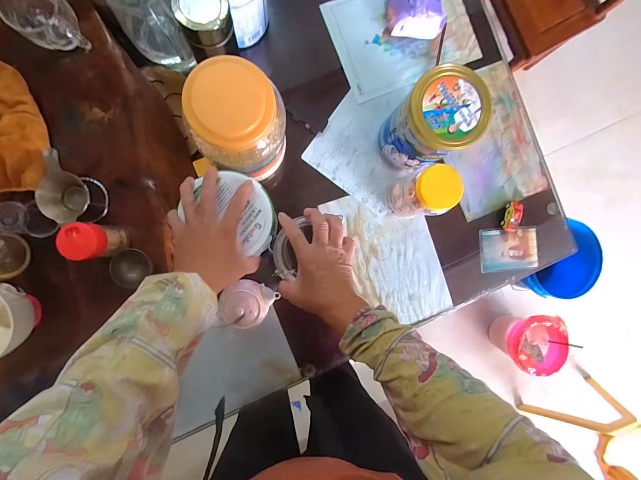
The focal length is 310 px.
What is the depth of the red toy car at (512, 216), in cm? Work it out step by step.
Edge pixels: (517, 201), (508, 231)
Physical size ≈ 6.8 cm
Size in the image = √((517 - 508)² + (231 - 201)²) = 31 px
Depth = focal length · physical size / size in the image = 310 · 6.8 / 31 = 68.0 cm
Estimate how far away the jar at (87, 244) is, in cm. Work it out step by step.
Edge pixels: (55, 241), (128, 241)
Physical size ≈ 10.9 cm
Size in the image = 128 - 55 = 73 px
Depth = focal length · physical size / size in the image = 310 · 10.9 / 73 = 46.3 cm
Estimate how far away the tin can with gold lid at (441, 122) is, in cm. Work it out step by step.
Edge pixels: (473, 70), (394, 168)
Physical size ≈ 22.3 cm
Size in the image = √((473 - 394)² + (168 - 70)²) = 126 px
Depth = focal length · physical size / size in the image = 310 · 22.3 / 126 = 54.9 cm
